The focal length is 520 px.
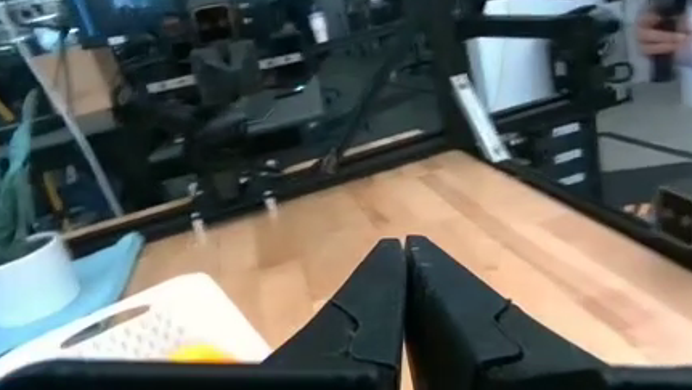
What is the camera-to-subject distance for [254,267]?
58.3 centimetres

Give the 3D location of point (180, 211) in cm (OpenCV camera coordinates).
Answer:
(-24.7, 2.3, 78.6)

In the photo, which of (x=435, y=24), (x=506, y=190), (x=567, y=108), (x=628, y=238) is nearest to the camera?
(x=628, y=238)

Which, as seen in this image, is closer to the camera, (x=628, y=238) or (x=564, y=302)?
(x=564, y=302)

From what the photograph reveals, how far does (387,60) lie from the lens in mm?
742

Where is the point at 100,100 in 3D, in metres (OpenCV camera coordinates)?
(-0.550, -0.213, 1.162)

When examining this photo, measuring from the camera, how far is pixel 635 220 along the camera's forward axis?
1.534 ft

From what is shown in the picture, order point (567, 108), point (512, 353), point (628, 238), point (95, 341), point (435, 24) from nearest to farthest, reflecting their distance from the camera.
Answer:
point (512, 353) < point (95, 341) < point (628, 238) < point (435, 24) < point (567, 108)

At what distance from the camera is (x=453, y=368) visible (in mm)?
69

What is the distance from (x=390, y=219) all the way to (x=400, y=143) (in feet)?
0.771

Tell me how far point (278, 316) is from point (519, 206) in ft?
0.934

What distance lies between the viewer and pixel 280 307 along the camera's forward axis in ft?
1.603

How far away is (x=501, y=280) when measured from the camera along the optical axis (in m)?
0.442

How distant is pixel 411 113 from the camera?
31.78 inches

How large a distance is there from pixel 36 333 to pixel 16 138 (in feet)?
0.689

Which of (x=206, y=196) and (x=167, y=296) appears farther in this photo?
(x=206, y=196)

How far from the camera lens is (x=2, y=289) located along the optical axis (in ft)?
1.844

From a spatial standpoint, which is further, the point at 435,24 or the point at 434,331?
the point at 435,24

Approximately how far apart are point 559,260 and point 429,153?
37.8 centimetres

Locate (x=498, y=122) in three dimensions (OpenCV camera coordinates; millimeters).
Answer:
(241, -115, 814)

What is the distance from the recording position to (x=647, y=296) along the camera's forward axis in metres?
0.370

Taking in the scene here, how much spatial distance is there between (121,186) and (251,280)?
61.8 cm

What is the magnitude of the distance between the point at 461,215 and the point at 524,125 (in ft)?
1.016
